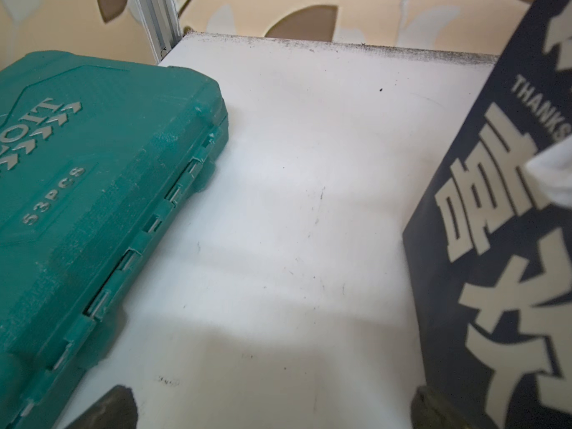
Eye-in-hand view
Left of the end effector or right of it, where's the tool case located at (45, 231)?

left

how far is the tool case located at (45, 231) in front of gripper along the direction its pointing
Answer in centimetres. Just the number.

5.8

